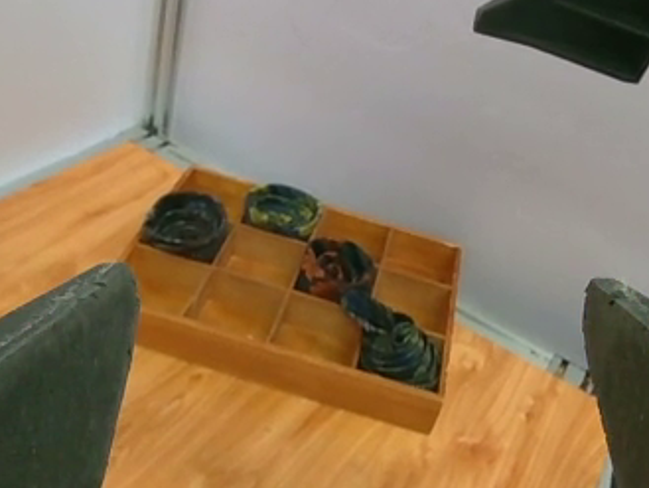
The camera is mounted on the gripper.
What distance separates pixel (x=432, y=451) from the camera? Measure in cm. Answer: Approximately 73.8 cm.
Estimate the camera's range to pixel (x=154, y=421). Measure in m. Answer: Its depth is about 0.699 m.
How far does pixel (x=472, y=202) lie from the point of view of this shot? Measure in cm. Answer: That's 92.9 cm.
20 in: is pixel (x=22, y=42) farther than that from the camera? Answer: yes
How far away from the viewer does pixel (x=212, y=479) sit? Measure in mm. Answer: Maybe 667 mm.
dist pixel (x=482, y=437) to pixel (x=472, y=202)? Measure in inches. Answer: They're about 11.5 in apart.
